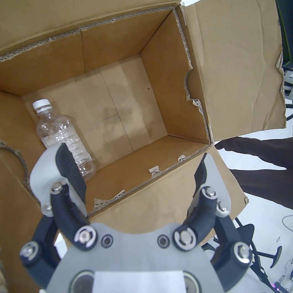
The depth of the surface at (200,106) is 9.4 inches.
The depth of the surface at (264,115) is 8.9 inches.
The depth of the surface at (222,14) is 7.2 inches.
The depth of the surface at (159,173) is 9.0 inches.
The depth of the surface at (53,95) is 10.6 inches.
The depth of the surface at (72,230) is 2.4 inches.
